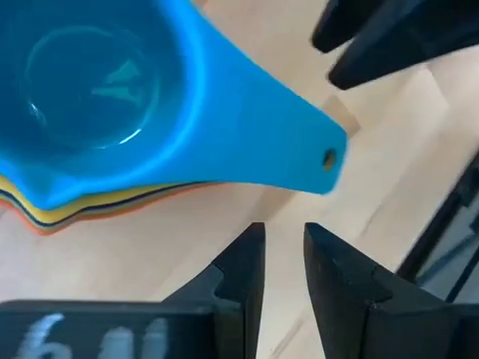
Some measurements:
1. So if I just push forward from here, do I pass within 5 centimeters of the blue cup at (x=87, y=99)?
Nope.
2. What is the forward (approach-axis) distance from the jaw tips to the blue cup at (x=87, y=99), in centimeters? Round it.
2 centimeters in the pointing direction.
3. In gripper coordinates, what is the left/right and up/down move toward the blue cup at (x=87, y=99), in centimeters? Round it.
The gripper should go 7 centimeters left and 4 centimeters up.
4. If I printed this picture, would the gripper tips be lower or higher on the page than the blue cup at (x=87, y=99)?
The gripper tips are lower in the picture.
